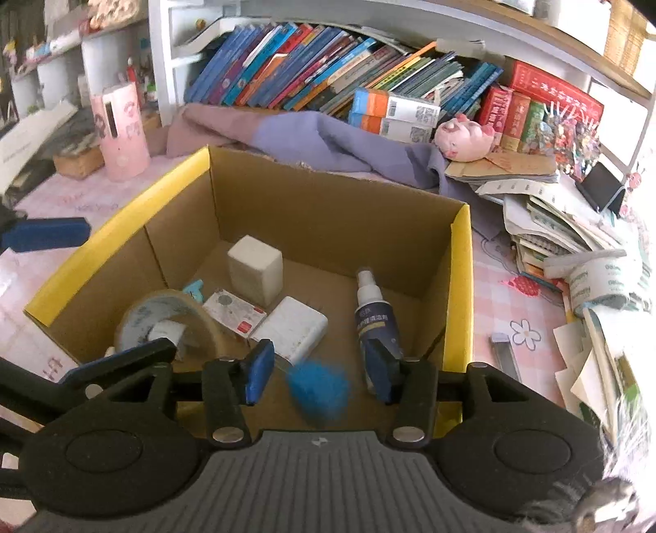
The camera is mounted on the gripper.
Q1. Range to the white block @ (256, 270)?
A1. 246 millimetres

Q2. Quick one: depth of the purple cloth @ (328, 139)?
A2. 467 millimetres

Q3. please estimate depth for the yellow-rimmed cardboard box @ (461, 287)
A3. 163 millimetres

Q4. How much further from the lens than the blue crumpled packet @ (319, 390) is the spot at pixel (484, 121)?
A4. 231 millimetres

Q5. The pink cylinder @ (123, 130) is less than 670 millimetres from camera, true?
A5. yes

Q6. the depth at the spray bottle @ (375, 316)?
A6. 243 millimetres

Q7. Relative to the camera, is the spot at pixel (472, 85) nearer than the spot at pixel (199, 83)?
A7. yes

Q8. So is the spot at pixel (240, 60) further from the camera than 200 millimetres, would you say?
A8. yes

